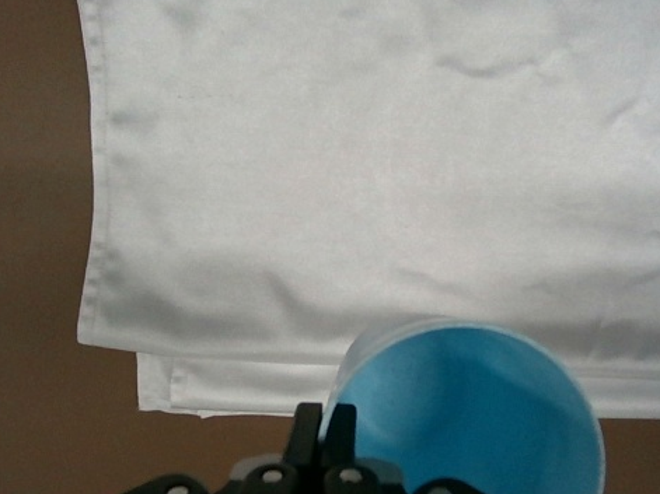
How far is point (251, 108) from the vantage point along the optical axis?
0.352 meters

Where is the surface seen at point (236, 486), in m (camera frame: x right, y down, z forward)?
(-0.021, 0.054, 0.124)

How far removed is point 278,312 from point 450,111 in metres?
0.172

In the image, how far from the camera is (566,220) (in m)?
0.342

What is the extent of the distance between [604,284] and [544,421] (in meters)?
0.204

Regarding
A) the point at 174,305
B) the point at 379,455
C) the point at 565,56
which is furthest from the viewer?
the point at 174,305

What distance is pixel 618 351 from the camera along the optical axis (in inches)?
13.63

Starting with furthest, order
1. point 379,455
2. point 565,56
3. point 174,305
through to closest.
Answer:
point 174,305, point 565,56, point 379,455

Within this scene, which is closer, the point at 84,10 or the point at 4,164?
the point at 84,10

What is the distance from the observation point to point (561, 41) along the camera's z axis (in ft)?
1.079

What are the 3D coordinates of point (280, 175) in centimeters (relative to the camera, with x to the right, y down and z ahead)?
(-3.2, -4.7, 35.6)

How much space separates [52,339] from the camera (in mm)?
391

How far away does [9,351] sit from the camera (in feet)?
1.296

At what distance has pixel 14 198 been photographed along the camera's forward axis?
0.379 metres

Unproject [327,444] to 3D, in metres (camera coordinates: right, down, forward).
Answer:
(-0.001, 0.050, 0.137)

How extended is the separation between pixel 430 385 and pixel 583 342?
182 mm

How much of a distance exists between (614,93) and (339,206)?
0.615 ft

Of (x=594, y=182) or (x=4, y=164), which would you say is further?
(x=4, y=164)

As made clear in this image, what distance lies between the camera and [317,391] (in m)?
0.369

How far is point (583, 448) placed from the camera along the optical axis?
15.4 cm

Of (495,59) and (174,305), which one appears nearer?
(495,59)

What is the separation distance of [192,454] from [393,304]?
182 mm

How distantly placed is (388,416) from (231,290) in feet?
0.581
